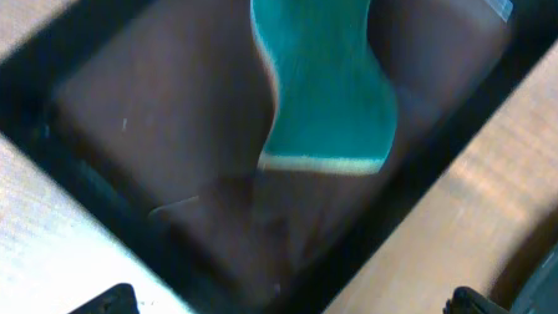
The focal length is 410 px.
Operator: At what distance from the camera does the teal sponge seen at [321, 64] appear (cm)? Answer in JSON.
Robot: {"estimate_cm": 21.3}
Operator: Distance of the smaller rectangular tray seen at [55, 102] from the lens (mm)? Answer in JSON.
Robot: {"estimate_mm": 219}
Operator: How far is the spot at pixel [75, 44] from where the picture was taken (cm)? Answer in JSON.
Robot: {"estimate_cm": 21.1}
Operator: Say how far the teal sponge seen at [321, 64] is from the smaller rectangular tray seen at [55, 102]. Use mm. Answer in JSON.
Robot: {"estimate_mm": 143}
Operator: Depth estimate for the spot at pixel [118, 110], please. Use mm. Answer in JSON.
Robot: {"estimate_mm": 224}
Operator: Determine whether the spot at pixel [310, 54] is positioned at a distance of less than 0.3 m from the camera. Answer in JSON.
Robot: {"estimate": true}
